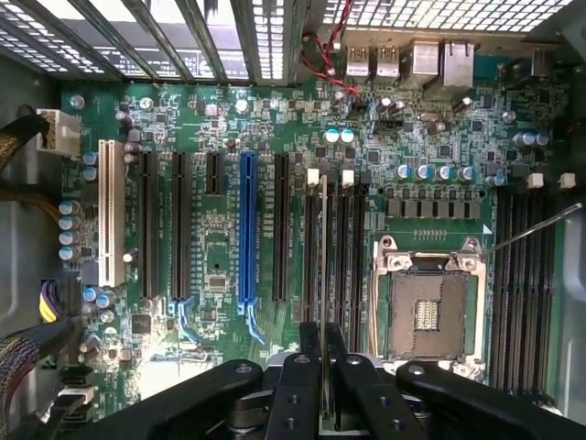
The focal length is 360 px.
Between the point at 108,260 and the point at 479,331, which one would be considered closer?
the point at 108,260

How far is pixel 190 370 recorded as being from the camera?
0.737 feet

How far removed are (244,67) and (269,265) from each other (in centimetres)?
11.7

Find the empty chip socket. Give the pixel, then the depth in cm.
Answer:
[428,312], 23.2 cm

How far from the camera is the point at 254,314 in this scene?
0.704 ft

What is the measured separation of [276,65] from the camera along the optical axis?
0.623 ft

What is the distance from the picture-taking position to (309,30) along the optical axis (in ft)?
0.623

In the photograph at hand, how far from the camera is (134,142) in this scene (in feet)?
0.721

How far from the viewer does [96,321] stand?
8.90 inches

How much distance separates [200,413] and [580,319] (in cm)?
24.7

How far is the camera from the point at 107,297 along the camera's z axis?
218mm

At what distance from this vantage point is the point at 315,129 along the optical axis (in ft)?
0.740

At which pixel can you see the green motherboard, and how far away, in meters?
(219,247), 0.227 meters

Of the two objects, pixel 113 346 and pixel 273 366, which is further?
pixel 113 346

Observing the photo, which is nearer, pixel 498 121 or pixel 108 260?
pixel 108 260

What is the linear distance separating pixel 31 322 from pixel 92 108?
0.132 meters

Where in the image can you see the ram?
(322, 267)

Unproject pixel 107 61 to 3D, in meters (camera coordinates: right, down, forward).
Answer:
(-0.100, -0.088, 0.193)

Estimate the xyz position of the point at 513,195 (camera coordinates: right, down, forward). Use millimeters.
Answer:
(140, -18, 227)

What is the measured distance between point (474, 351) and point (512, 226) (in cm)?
8.5
